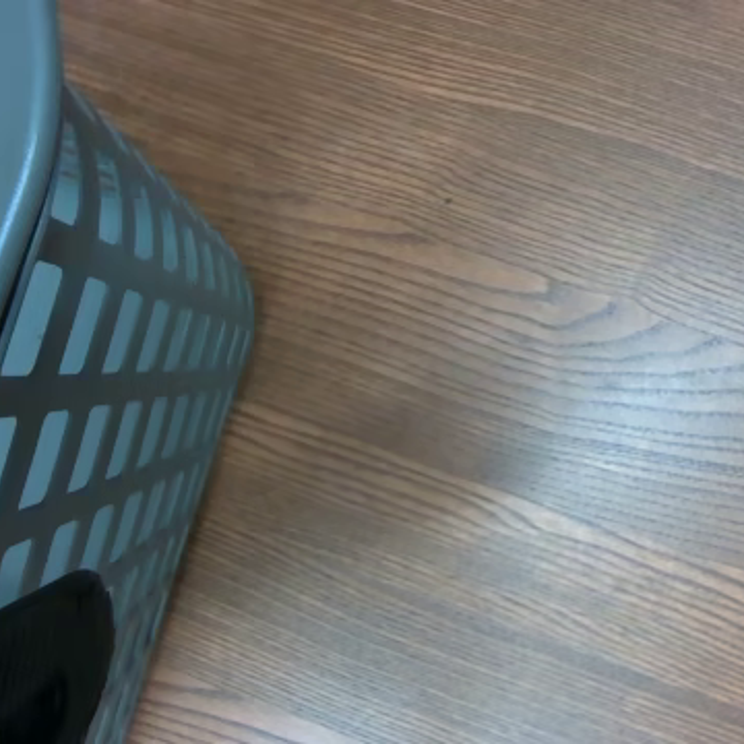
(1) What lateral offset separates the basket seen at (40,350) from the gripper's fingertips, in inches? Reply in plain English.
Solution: Centering the tool tip on the basket seen at (40,350) calls for a sideways translation of 4.0 in to the left.
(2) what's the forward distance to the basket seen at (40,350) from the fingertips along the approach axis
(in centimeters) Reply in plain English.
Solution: The fingertips would draw level with the basket seen at (40,350) after a forward move of 7.9 cm.
